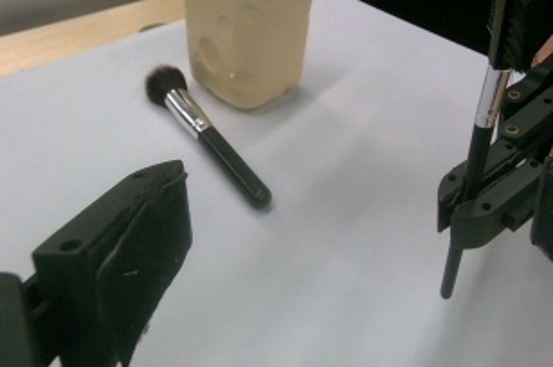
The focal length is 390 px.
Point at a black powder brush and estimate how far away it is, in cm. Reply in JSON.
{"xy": [206, 141], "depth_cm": 29.1}
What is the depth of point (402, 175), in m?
0.316
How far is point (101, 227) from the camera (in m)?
0.064
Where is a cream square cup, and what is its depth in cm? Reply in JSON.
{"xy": [247, 20], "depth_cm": 27.8}
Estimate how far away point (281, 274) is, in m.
0.237
